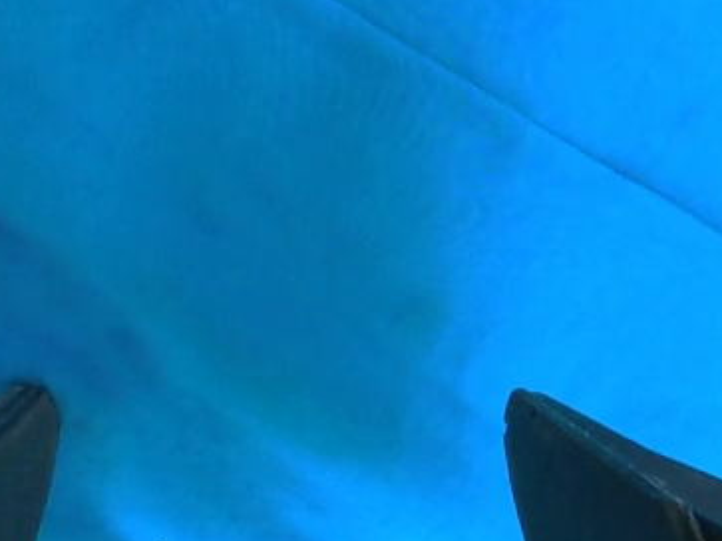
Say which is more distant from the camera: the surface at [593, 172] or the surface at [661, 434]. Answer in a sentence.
I think the surface at [661, 434].
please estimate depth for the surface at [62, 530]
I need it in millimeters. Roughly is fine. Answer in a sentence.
Its depth is about 155 mm.
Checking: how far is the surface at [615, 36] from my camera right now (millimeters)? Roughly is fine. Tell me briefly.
Close to 172 mm.
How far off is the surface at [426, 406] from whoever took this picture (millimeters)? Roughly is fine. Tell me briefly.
179 mm.
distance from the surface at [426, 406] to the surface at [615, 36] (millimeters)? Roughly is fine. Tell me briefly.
Around 89 mm, point to point.
